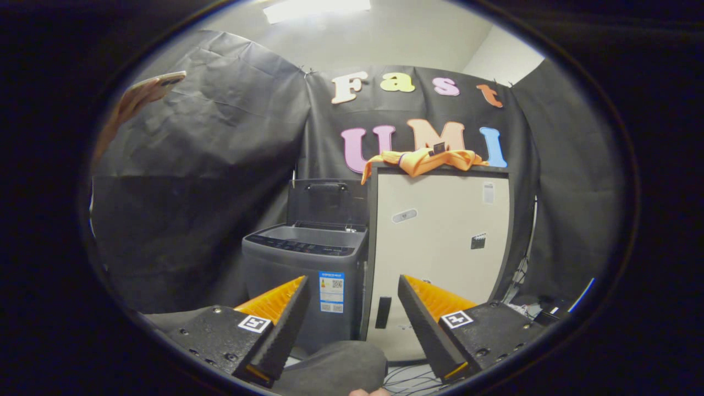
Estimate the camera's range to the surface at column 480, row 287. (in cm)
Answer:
36.0 cm.
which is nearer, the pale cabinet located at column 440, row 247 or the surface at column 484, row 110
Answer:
The pale cabinet located at column 440, row 247.
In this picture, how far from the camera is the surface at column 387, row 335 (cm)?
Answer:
39.6 cm.
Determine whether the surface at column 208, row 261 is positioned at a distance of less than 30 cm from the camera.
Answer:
No.
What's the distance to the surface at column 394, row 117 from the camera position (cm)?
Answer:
92.6 cm.
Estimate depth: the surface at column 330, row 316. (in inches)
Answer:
16.4 in.
